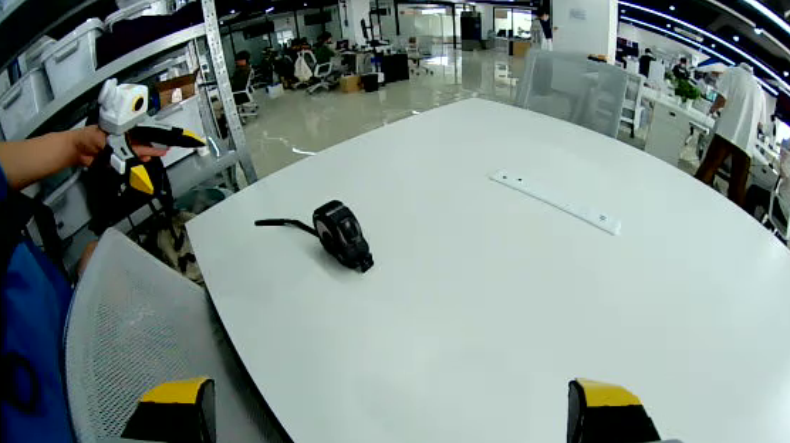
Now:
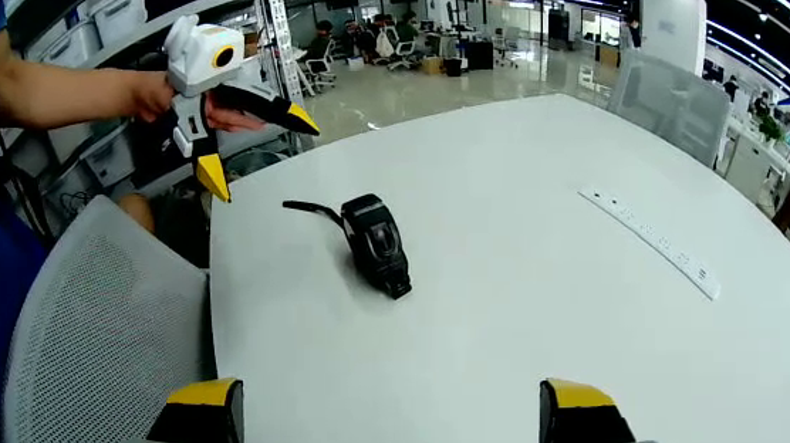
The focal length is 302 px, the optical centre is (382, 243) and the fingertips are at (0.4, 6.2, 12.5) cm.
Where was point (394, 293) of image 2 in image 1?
[362, 268]
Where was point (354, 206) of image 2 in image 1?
[324, 209]
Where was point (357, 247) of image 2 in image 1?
[329, 240]
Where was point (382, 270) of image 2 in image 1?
[351, 252]
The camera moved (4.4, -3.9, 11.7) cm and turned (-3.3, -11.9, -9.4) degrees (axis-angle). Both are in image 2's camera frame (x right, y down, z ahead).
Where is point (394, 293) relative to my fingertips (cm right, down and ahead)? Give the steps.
Same point in image 1: (362, 268)
Lens distortion: small
Without the rotation = (362, 268) rotated by (3.3, 11.9, 9.4) degrees = (422, 252)
Parallax in y = 252 - 293 = -41 px
Pixels from centre = 252 - 243 = 9 px
Depth = (focal length * move down - pixels from centre * move ahead) / parallax = (302 * (-3.9) - 9 * 11.7) / (-41) = (-1177.8 - 105.3) / (-41) = -1283.1 / (-41) = 31.3 cm
Right of the camera = (x - centre x) * depth / focal length = (394 - 382) * 31.3 / 302 = 1.2 cm
Down from the camera = (y - centre y) * depth / focal length = (293 - 243) * 31.3 / 302 = 5.2 cm
From the fingertips = (right, down, depth) - fingertips = (1.2, 5.2, 31.3) - (0.4, 6.2, 12.5) = (0.8, -1.0, 18.8) cm
Is that point where the fingertips would close? no
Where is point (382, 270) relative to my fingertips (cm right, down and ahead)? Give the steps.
Same point in image 1: (351, 252)
Lens distortion: small
Without the rotation = (351, 252) rotated by (3.3, 11.9, 9.4) degrees = (414, 235)
Parallax in y = 235 - 270 = -35 px
Pixels from centre = 235 - 243 = -8 px
Depth = (focal length * move down - pixels from centre * move ahead) / parallax = (302 * (-3.9) - (-8) * 11.7) / (-35) = (-1177.8 - (-93.6)) / (-35) = -1084.2 / (-35) = 31.0 cm
Right of the camera = (x - centre x) * depth / focal length = (382 - 382) * 31.0 / 302 = 0.0 cm
Down from the camera = (y - centre y) * depth / focal length = (270 - 243) * 31.0 / 302 = 2.8 cm
From the fingertips = (right, down, depth) - fingertips = (0.0, 2.8, 31.0) - (0.4, 6.2, 12.5) = (-0.4, -3.4, 18.5) cm
Is that point where the fingertips would close? no
